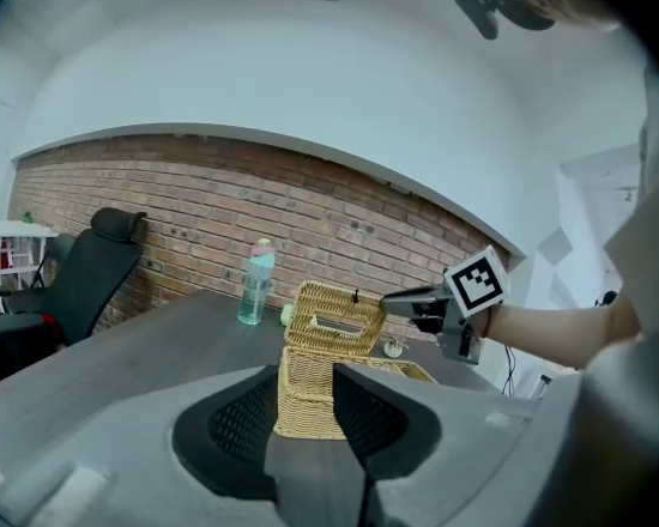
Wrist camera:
How much distance separates the camera from the spot at pixel <270, 226>?

Approximately 0.734 m

is the spot at pixel <381, 413> more distant from the lens than the box at pixel <310, 388>

No

Any idea how far the spot at pixel <373, 204> is from the spot at pixel <318, 192>?

Approximately 0.254 m

Where along the depth axis is the spot at pixel <373, 204>, counting from the camera?

Approximately 0.807 m

Tell me the distance from the camera to the spot at pixel <334, 165>.

Approximately 0.768 m

If I'm looking through this camera, how far away is the spot at pixel <308, 398>?

Approximately 0.193 m

